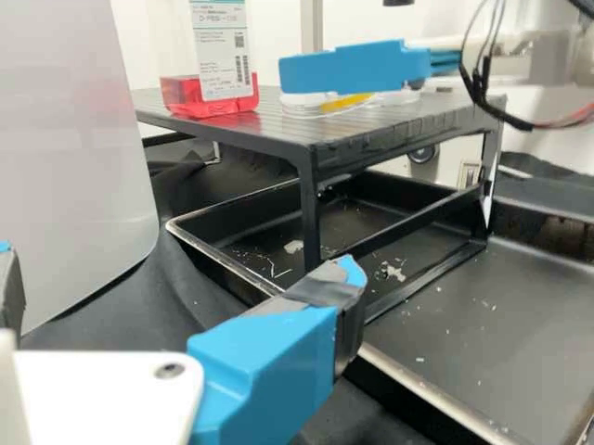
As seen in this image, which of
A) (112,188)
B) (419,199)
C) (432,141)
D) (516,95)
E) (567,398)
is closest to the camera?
(567,398)

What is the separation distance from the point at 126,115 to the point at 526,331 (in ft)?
1.220

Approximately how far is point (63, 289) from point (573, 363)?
384 millimetres

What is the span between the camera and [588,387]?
0.839ft

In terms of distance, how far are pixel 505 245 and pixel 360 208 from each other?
180 millimetres

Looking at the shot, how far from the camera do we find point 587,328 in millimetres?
304

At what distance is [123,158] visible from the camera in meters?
0.380

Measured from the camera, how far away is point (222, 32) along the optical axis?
34.5cm

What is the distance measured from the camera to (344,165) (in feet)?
0.826

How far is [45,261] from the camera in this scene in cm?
33.4

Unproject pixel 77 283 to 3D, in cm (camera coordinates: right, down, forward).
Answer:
(-18.7, 5.1, 36.1)

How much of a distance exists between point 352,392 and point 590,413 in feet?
0.439

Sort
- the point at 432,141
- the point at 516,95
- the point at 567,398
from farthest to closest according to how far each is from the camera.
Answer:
the point at 516,95
the point at 432,141
the point at 567,398

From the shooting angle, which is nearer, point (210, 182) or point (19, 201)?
point (19, 201)

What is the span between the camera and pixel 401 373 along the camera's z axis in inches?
8.70

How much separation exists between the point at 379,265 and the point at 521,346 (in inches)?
5.53

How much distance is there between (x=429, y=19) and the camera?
0.727 metres

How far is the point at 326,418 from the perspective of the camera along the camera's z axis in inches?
9.57

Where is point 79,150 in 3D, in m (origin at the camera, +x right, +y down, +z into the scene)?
(-0.176, -0.060, 0.343)

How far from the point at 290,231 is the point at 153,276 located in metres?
0.165

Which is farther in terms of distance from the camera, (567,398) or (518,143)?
(518,143)

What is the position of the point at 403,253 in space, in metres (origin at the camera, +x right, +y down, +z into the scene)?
(0.110, 0.030, 0.421)

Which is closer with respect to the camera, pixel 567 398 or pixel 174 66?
pixel 567 398
